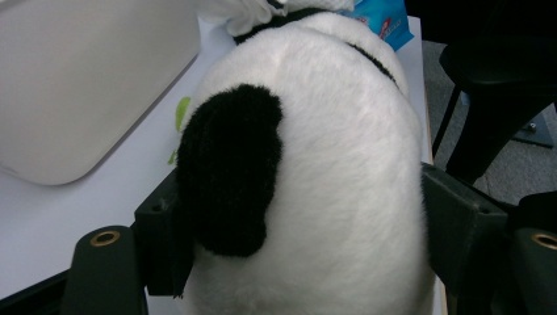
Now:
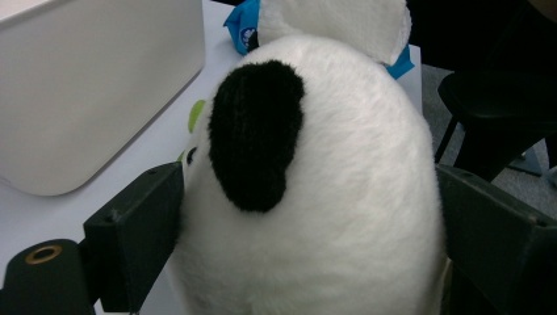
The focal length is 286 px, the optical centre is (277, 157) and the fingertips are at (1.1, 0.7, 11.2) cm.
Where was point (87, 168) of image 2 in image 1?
[88, 158]
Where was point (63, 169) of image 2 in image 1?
[65, 159]
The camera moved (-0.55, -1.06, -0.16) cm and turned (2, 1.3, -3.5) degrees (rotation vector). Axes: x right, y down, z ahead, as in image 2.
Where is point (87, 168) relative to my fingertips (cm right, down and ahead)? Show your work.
Same point in image 1: (88, 158)
Lens distortion: small
Corrected for the turn = (88, 158) rotated by (-2, -1.3, 3.5) degrees = (79, 156)
Parallax in y = 156 - 168 = -12 px
Pixels from centre = 156 - 157 = -1 px
Depth = (focal length * move down - pixels from centre * move ahead) / parallax = (286 * (-1.06) - (-1) * (-0.16)) / (-12) = (-303.16 - 0.16) / (-12) = -303.32 / (-12) = 25.3 cm
Right of the camera ~ -17.0 cm
Down from the camera ~ 1.0 cm
From the fingertips = (right, down, depth) - fingertips = (-17.0, 1.0, 25.3) - (1.1, 0.7, 11.2) = (-18.1, 0.3, 14.1) cm
Between the fingers? no
